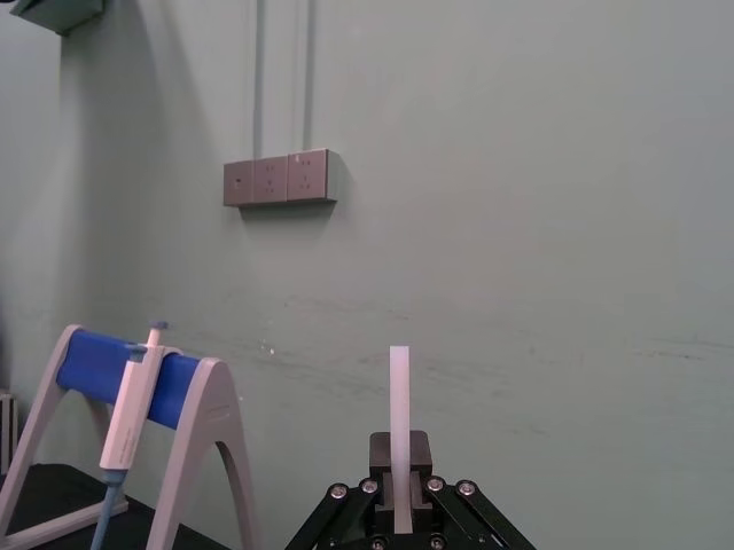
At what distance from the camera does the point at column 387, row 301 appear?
about 75.9cm
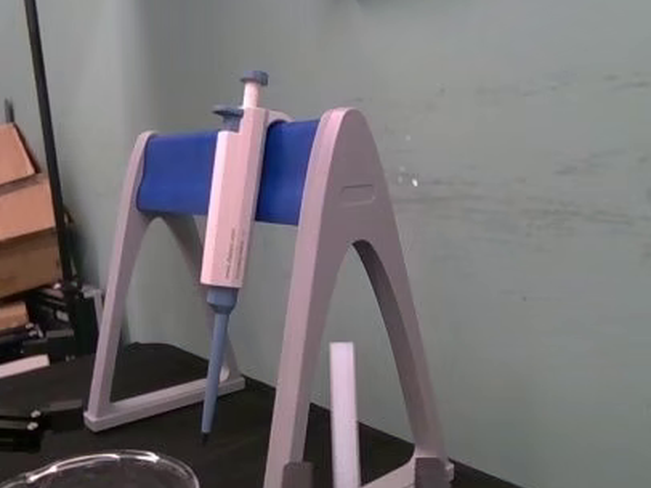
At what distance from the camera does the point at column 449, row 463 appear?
about 47.0cm
